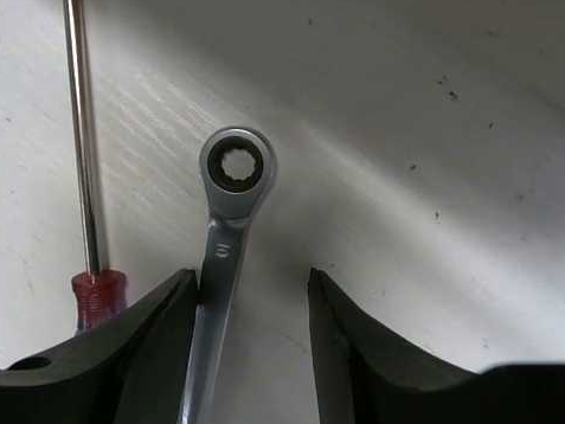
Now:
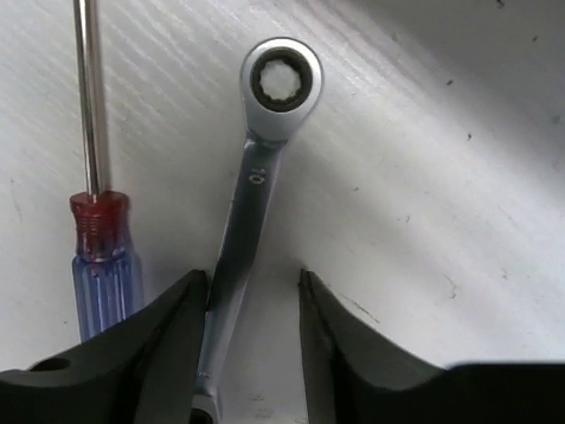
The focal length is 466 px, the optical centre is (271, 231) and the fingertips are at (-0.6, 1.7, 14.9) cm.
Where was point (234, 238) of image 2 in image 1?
[205, 309]
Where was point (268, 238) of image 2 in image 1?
[240, 310]
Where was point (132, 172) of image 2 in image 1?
[127, 254]
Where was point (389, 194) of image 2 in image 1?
[363, 269]
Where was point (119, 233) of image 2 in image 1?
[116, 309]
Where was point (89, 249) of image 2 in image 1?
[89, 324]
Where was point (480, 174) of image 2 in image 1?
[450, 248]
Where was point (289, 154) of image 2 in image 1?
[255, 233]
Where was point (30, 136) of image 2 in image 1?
[39, 224]
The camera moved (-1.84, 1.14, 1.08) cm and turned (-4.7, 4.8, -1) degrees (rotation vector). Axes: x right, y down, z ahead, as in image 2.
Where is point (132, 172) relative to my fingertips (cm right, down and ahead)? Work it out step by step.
Same point in image 1: (127, 254)
Lens distortion: small
With the camera's turn undone = (127, 254) rotated by (4.7, -4.8, 1) degrees = (83, 213)
Shift in x = 83 - 132 = -49 px
Pixels from centre = 83 - 271 = -188 px
Depth = (focal length * move right - pixels from centre * move ahead) / shift = (466 * (-1.84) - (-188) * 1.08) / (-49) = (-857.44 - (-203.04)) / (-49) = -654.4 / (-49) = 13.4 cm
Right of the camera = (x - centre x) * depth / focal length = (132 - 271) * 13.4 / 466 = -4.0 cm
Down from the camera = (y - centre y) * depth / focal length = (172 - 231) * 13.4 / 466 = -1.7 cm
From the fingertips = (right, down, depth) - fingertips = (-4.0, -1.7, 13.4) - (-0.6, 1.7, 14.9) = (-3.4, -3.4, -1.5) cm
Is that point where the fingertips would close? no
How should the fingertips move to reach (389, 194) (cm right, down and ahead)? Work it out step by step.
Same point in image 1: (363, 269)
Lens distortion: small
With the camera's turn undone = (363, 269) rotated by (4.7, -4.8, 1) degrees = (322, 232)
Shift in x = 322 - 389 = -67 px
Pixels from centre = 322 - 271 = 51 px
Depth = (focal length * move right - pixels from centre * move ahead) / shift = (466 * (-1.84) - 51 * 1.08) / (-67) = (-857.44 - 55.08) / (-67) = -912.52 / (-67) = 13.6 cm
Right of the camera = (x - centre x) * depth / focal length = (389 - 271) * 13.6 / 466 = 3.4 cm
Down from the camera = (y - centre y) * depth / focal length = (194 - 231) * 13.6 / 466 = -1.1 cm
From the fingertips = (right, down, depth) - fingertips = (3.4, -1.1, 13.6) - (-0.6, 1.7, 14.9) = (4.0, -2.8, -1.3) cm
Is that point where the fingertips would close? no
